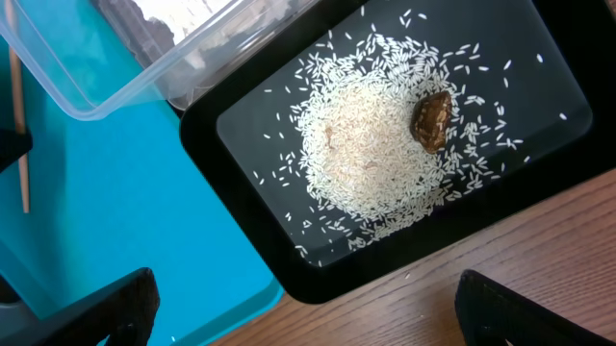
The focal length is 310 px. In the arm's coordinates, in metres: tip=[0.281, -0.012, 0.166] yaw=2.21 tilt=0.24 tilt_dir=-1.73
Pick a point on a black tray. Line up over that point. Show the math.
Black tray: at (580, 24)
Where the gripper would land: (342, 162)
Gap right in the picture: about 0.145 m
Gap up in the picture: about 0.098 m
Picture right, in the arm's axes = (cos(yaw), sin(yaw)) = (cos(2.21), sin(2.21)) = (-0.597, 0.803)
Picture up, in the arm's axes = (-sin(yaw), cos(yaw)) = (-0.803, -0.597)
Move = gap right * picture right + gap up * picture up = 0.145 * (-0.597, 0.803) + 0.098 * (-0.803, -0.597) = (-0.165, 0.058) m
Goal = tip + move = (0.281, -0.012) + (-0.165, 0.058) = (0.116, 0.046) m
Distance to move = sqrt((-0.165)^2 + 0.058^2) = 0.175 m
Lined up before moving (within 0.02 m)? 0.175 >= 0.02, so no
